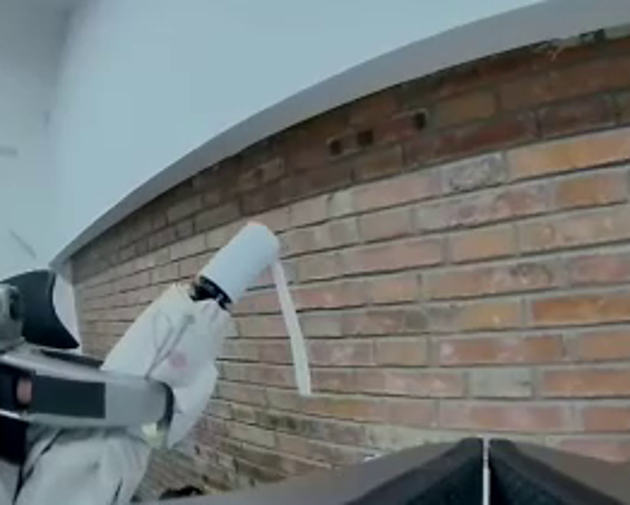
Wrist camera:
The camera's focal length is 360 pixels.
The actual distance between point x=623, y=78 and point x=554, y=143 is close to 5.9 inches.
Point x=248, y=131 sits 31.0 inches from the camera.
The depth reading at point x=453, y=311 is 22.6 inches.
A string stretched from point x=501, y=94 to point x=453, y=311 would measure 14.7 inches.
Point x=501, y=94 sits 20.0 inches from the camera.
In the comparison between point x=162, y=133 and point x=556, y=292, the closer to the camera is point x=556, y=292.
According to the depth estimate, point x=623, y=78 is 14.5 inches from the camera.
